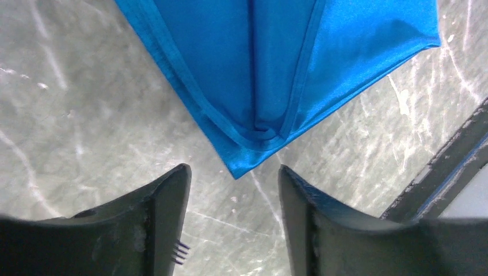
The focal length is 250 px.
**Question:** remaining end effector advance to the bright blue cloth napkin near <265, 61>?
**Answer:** 8.2 centimeters

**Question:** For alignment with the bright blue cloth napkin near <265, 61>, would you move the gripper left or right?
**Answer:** Right

